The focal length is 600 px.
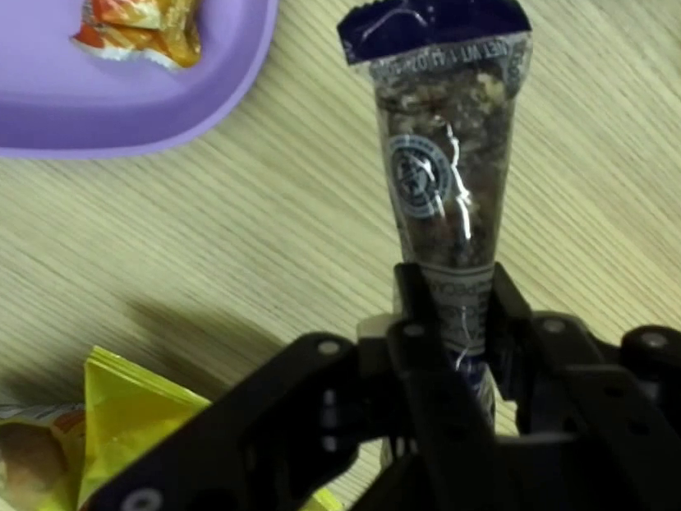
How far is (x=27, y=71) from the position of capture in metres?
0.24

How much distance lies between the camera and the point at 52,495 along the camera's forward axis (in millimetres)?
235

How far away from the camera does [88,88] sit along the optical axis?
0.797 ft

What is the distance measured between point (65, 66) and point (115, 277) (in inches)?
3.73

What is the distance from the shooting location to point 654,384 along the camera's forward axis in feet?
0.39

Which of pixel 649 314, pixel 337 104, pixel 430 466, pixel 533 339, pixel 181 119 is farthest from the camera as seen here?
pixel 649 314

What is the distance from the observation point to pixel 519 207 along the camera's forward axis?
0.902 feet

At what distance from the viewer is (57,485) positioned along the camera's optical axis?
239 millimetres

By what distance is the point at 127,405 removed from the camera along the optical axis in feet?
0.82

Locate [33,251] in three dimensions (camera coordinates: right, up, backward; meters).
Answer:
(-0.139, 0.002, -0.272)

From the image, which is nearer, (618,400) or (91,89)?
(618,400)

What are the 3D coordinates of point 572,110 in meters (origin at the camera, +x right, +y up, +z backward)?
(0.101, 0.063, -0.259)

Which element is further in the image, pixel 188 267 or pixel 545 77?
pixel 188 267

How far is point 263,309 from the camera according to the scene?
0.948 feet

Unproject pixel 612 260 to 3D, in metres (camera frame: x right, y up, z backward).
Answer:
(0.130, -0.002, -0.288)

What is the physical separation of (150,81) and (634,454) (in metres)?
0.22

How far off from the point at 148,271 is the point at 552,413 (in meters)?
0.21

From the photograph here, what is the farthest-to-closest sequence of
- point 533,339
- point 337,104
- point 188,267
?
point 188,267, point 337,104, point 533,339

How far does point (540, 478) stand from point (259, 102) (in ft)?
0.66

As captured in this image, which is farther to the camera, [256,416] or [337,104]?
[337,104]

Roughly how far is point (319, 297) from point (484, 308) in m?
0.14

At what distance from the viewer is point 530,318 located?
0.438ft

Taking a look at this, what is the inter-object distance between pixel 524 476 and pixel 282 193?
7.75 inches
